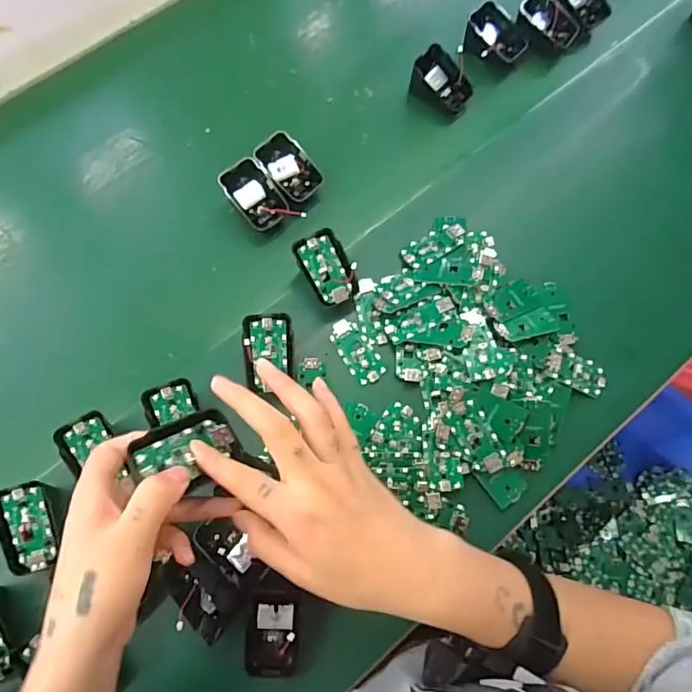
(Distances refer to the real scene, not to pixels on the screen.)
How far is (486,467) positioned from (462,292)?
0.163 meters

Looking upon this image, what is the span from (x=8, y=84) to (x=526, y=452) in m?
0.709

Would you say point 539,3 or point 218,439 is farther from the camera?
point 539,3

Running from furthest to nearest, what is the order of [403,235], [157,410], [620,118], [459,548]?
[620,118]
[403,235]
[157,410]
[459,548]

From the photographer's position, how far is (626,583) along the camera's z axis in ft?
2.492

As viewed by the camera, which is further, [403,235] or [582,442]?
[403,235]

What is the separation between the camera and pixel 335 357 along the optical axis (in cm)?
47.5

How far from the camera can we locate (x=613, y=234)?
0.550 m

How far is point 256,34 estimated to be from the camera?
2.078 feet

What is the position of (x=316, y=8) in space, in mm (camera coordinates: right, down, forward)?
(-40, -419, 655)

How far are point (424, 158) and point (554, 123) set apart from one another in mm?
160

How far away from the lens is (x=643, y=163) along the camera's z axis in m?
0.579

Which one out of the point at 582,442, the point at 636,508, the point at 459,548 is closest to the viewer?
the point at 459,548

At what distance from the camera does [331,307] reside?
0.490 metres

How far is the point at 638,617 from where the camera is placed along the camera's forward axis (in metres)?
0.333

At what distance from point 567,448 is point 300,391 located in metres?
0.280

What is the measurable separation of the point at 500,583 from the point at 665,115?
56.6cm

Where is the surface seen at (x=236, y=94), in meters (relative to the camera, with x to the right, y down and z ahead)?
(-0.129, -0.289, 0.598)

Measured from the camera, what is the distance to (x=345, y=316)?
1.598 feet

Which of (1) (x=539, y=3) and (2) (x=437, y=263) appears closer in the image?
(2) (x=437, y=263)

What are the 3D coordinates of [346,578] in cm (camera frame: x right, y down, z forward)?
(0.0, 13.1, 27.6)

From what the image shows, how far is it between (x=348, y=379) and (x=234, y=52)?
0.435m

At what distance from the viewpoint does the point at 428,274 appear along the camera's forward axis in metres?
0.496
